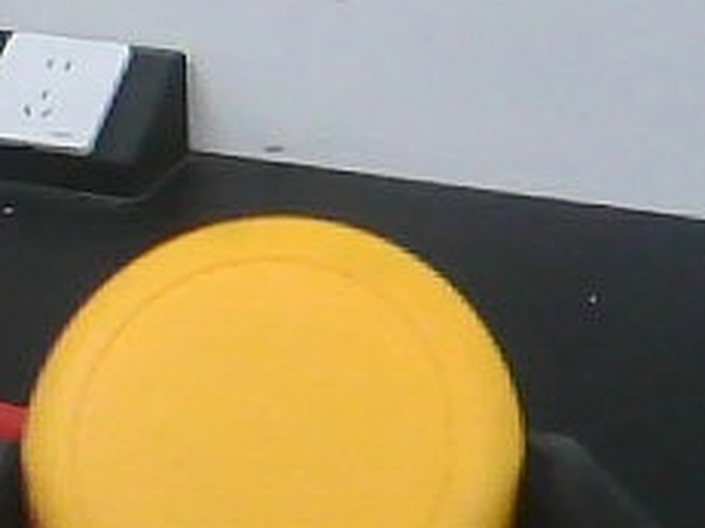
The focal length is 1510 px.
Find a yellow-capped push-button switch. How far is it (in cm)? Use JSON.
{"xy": [273, 431], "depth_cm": 10.9}
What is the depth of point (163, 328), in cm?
11.4
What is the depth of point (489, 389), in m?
0.115
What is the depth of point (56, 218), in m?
0.890
